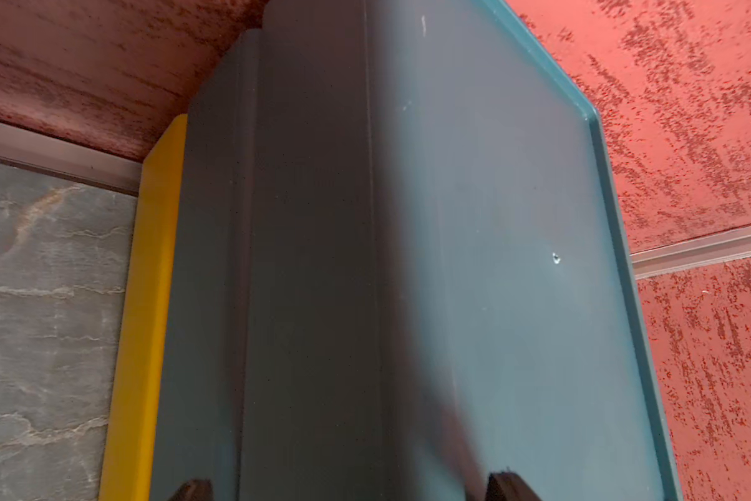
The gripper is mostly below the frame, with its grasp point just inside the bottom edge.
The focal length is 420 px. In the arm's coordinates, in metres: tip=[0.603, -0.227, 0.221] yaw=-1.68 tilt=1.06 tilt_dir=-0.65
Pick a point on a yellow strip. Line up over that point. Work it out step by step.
Yellow strip: at (124, 496)
Going straight down, the gripper lands at: (350, 496)
Offset right in the image ≈ -0.003 m
Offset up in the image ≈ -0.011 m
Image right, in the arm's axes = (cos(yaw), sin(yaw)) = (cos(-1.68), sin(-1.68)) = (-0.109, -0.994)
Image up, in the arm's axes = (-sin(yaw), cos(yaw)) = (0.994, -0.109)
Move = offset right × image right + offset up × image up = -0.003 × (-0.109, -0.994) + (-0.011) × (0.994, -0.109) = (-0.011, 0.004) m
New position = tip + move = (0.603, -0.227) + (-0.011, 0.004) = (0.592, -0.223) m
Distance to move = √((-0.011)² + 0.004²) = 0.012 m
Lined up before the move (within 0.02 m)? 0.012 < 0.02, so yes
